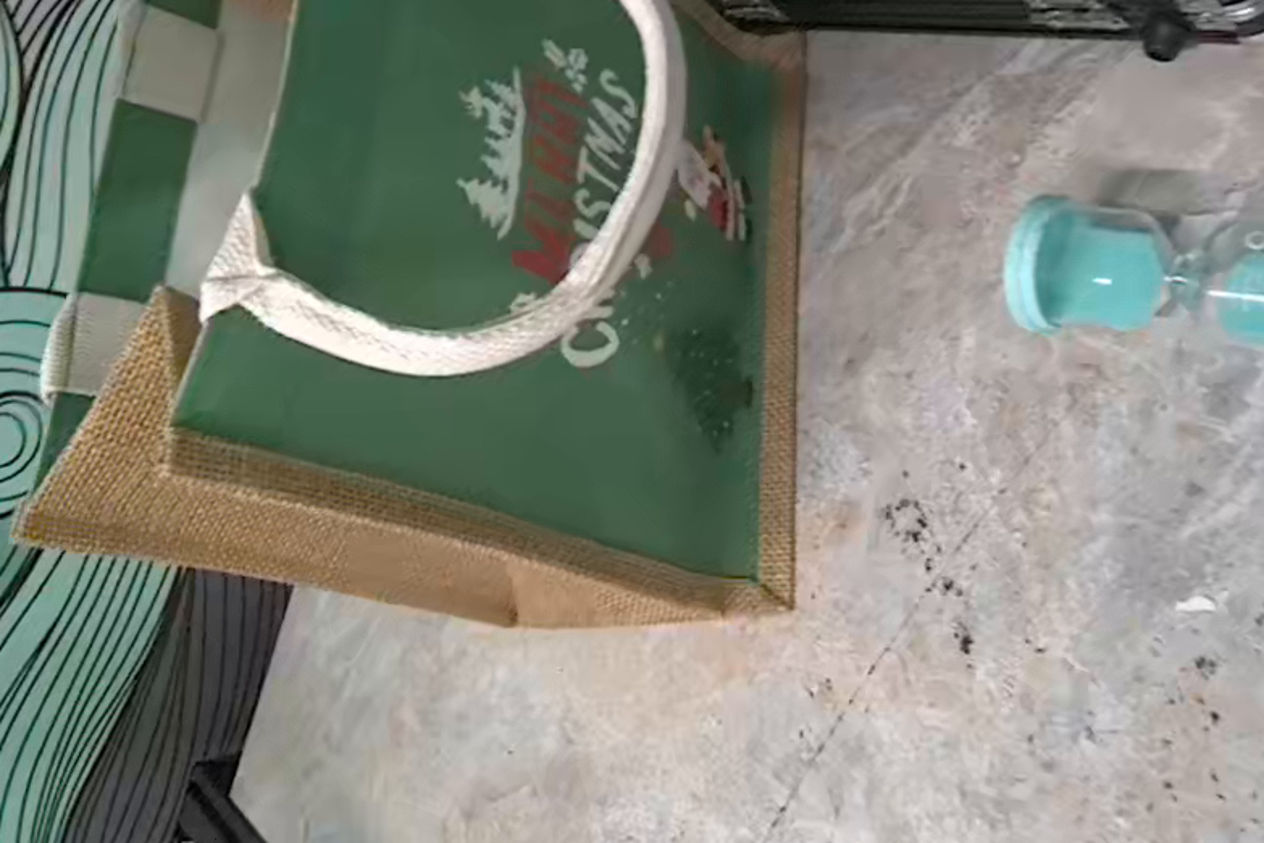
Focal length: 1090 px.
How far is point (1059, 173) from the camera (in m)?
0.404
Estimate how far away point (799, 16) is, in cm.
49.4
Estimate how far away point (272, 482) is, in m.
0.305
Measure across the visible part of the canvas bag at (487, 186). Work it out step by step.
Real size ≈ 28.2 cm
Endpoints: (113, 122), (796, 239)
Size in pixels = √((796 - 113)² + (239 - 122)²) = 693 px
